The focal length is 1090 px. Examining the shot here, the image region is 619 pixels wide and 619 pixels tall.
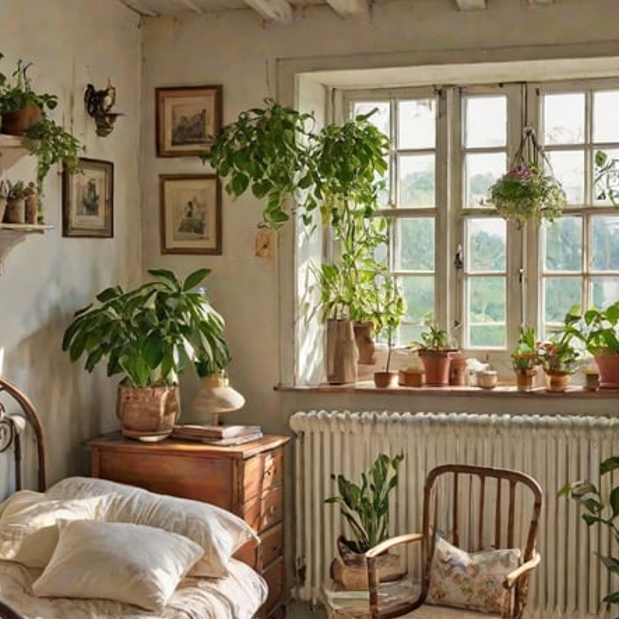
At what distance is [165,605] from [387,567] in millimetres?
1185

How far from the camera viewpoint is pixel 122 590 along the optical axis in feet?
11.2

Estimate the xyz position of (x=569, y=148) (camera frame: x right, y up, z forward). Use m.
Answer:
(1.13, 0.70, 4.73)

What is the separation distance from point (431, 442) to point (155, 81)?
1996 mm

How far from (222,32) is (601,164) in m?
1.73

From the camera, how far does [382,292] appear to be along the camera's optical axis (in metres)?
4.95

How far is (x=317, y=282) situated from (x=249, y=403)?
63cm

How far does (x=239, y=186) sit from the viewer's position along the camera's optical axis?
4458mm

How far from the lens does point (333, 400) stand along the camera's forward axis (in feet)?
15.5

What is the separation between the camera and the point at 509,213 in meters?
4.57

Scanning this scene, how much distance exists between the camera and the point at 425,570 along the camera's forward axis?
403cm

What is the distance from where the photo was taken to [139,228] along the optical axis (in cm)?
494

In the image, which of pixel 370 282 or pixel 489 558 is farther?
pixel 370 282

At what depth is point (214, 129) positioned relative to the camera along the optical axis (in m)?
4.83

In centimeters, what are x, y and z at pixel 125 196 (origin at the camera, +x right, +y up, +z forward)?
(-81, 49, 485)

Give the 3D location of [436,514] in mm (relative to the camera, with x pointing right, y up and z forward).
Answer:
(509, -823, 4335)

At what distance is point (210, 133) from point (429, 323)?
127 centimetres

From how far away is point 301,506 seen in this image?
184 inches

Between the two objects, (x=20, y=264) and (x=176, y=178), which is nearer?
(x=20, y=264)

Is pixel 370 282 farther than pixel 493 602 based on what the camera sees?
Yes

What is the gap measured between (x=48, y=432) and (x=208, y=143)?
1.44 m
